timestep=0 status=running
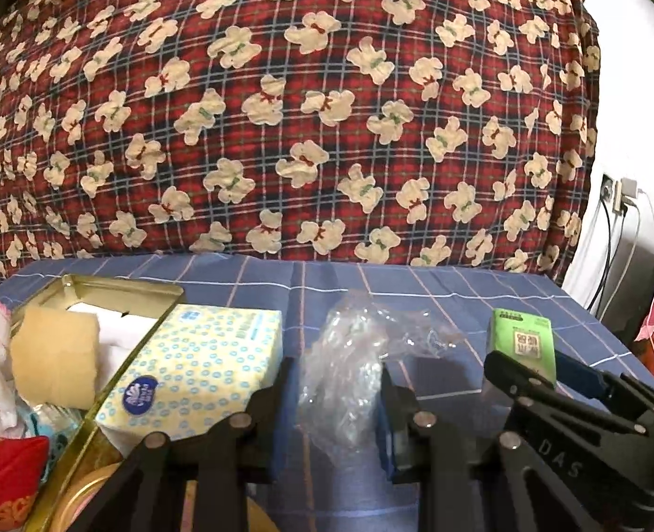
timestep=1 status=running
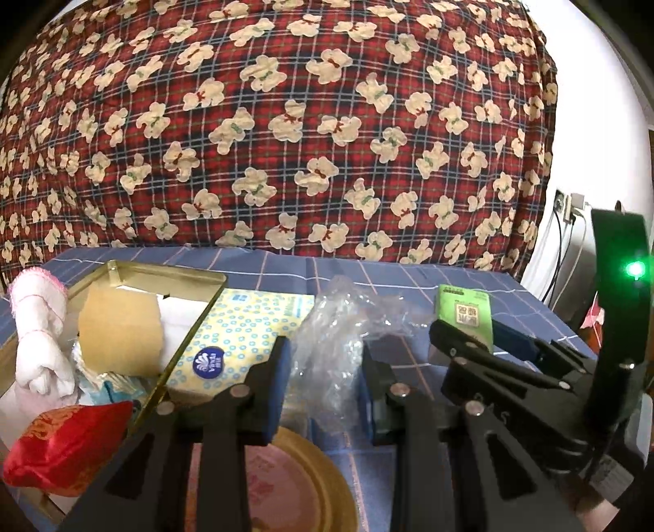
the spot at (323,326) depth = 4 inches
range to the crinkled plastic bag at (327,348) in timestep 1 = 4 inches
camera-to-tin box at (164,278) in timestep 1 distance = 11 inches
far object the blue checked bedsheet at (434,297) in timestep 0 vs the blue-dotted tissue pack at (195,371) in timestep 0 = the blue checked bedsheet
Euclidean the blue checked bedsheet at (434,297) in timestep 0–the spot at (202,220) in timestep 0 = 15 inches
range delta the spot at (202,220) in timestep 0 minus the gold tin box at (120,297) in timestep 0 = 6 inches
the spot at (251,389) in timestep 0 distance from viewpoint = 6 inches
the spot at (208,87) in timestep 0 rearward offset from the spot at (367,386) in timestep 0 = 9 inches
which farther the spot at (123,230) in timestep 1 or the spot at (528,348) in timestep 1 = the spot at (123,230) in timestep 1
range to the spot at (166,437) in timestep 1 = 2 inches
